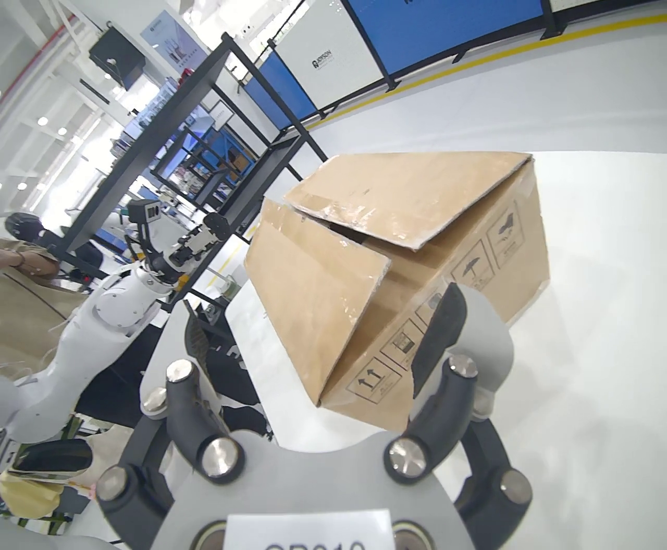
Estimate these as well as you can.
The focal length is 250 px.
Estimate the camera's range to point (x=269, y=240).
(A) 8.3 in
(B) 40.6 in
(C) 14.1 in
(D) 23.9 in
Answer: C
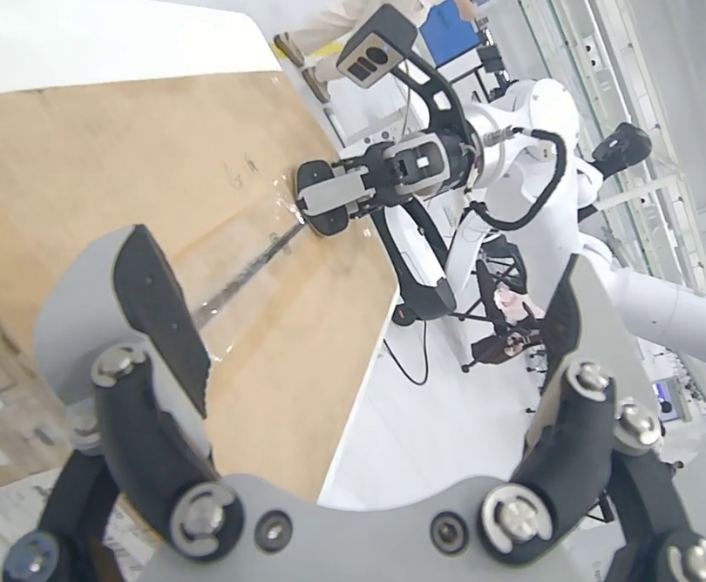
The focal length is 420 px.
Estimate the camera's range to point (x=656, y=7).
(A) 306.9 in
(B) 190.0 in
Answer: B
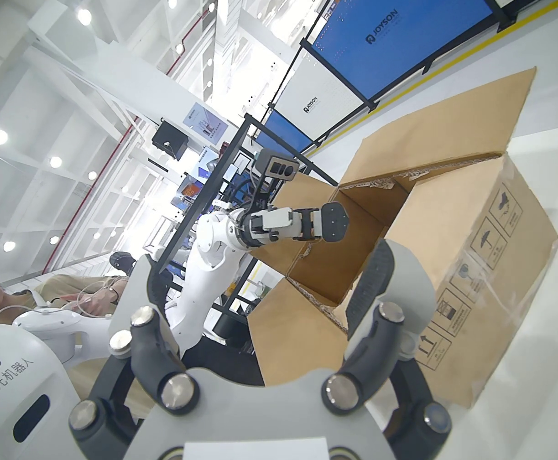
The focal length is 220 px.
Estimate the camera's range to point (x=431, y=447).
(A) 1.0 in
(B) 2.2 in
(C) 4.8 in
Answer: B
